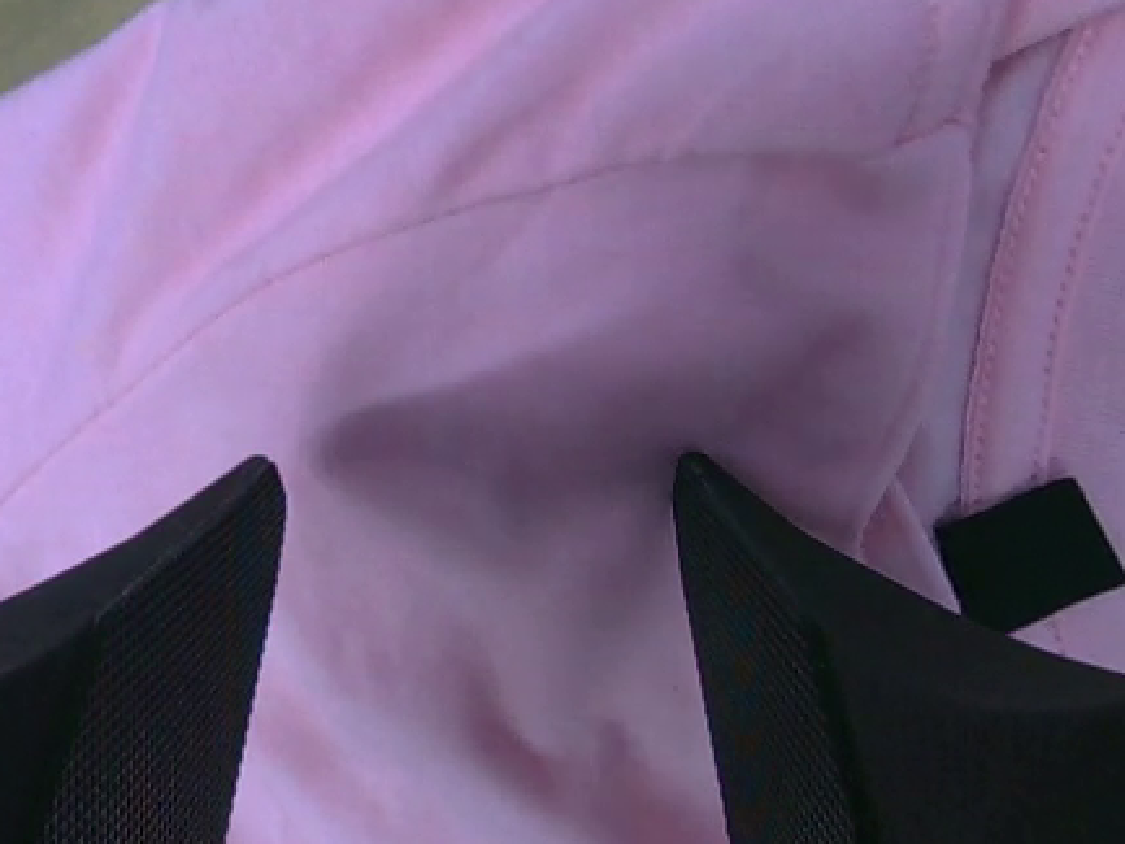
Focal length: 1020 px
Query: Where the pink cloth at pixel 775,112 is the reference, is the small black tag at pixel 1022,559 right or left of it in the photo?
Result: Right
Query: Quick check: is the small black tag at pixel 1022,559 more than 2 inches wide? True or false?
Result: False
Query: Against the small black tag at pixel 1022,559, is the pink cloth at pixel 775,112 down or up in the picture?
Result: Up
